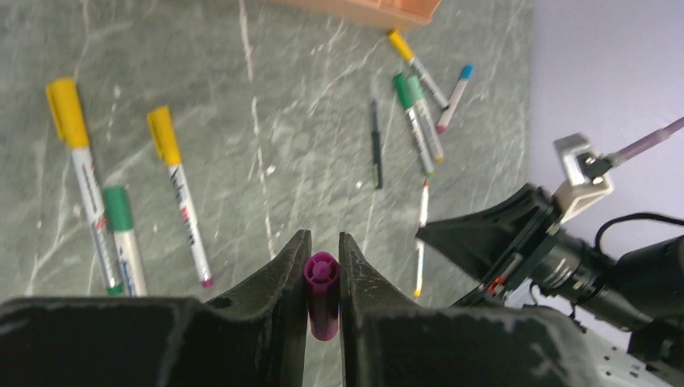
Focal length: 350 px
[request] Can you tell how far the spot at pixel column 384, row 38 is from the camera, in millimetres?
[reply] Close to 395 mm.
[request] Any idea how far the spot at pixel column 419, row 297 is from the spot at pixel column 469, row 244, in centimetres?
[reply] 17.2 cm
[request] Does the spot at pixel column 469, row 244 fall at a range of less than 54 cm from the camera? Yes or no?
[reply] yes
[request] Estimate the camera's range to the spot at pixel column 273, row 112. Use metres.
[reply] 0.311 m, roughly.
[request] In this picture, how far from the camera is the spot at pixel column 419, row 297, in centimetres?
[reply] I'd say 48.9 cm.
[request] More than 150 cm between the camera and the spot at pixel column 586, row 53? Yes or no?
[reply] no
